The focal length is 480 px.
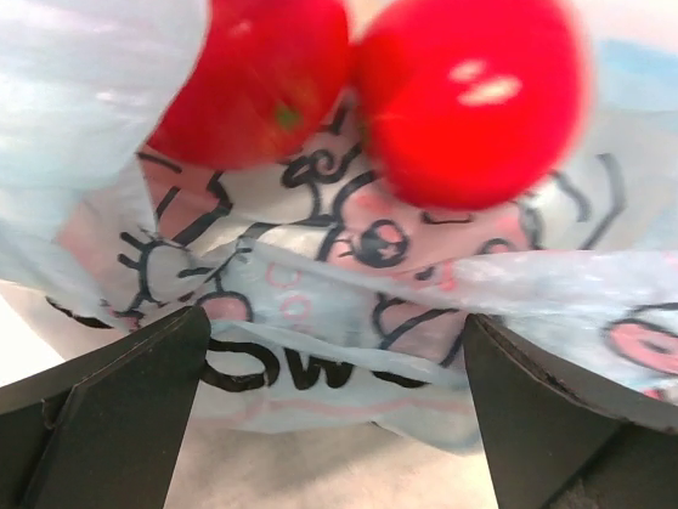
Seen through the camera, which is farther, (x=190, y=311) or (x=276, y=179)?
(x=276, y=179)

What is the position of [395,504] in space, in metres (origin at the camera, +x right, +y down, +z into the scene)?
(0.022, 0.097, 0.181)

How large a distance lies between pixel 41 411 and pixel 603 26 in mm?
288

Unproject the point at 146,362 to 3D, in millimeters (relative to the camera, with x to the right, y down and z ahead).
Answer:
(-44, 25, 108)

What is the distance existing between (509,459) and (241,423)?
0.086 meters

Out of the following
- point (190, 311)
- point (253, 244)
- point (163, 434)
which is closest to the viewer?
point (163, 434)

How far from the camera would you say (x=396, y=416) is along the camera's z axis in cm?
15.7

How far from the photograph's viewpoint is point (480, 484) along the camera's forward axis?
0.191m

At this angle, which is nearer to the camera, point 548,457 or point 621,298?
point 548,457

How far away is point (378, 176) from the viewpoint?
0.621ft

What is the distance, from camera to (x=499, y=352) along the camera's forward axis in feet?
0.366

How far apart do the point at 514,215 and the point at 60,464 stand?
0.580 feet

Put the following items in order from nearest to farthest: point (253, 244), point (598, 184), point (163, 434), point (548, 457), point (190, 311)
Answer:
1. point (548, 457)
2. point (163, 434)
3. point (190, 311)
4. point (253, 244)
5. point (598, 184)

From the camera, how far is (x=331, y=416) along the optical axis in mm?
156

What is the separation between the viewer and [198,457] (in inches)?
6.51

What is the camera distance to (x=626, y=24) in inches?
9.80

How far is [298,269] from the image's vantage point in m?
0.164

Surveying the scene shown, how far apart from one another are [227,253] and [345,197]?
51 mm

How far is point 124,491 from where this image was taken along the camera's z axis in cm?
9.8

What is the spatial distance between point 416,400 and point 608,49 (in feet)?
0.654

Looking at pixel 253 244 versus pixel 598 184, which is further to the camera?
pixel 598 184

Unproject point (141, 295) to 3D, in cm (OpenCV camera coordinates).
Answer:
(-5.6, 1.2, 13.6)

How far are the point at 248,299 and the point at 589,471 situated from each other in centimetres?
11.4
